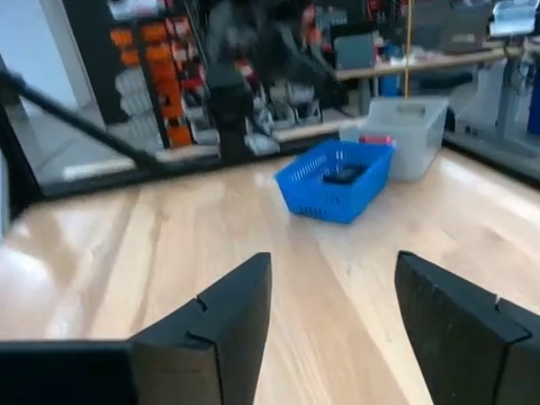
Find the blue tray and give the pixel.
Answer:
(332, 174)

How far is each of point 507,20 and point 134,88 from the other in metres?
2.593

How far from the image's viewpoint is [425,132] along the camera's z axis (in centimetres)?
49.3

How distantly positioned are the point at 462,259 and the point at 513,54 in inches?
102.56

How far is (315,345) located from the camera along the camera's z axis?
0.284 m

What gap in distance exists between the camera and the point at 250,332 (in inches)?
3.10

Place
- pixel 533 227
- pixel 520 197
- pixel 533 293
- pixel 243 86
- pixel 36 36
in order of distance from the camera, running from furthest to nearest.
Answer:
1. pixel 36 36
2. pixel 243 86
3. pixel 520 197
4. pixel 533 227
5. pixel 533 293

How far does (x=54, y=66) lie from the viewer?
4722 mm

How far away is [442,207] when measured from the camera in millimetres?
444

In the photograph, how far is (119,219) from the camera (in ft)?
1.791

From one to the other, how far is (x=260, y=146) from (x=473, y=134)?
2.963 meters

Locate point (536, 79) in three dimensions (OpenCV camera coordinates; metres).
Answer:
(2.131, -0.989, 2.740)

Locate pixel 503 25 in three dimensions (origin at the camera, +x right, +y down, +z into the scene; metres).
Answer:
(1.576, -1.198, 2.326)

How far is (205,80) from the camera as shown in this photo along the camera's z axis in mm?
614

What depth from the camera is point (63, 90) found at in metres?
4.851

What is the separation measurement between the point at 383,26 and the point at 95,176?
273.4 cm

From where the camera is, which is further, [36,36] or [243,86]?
[36,36]

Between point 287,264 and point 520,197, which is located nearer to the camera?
point 287,264
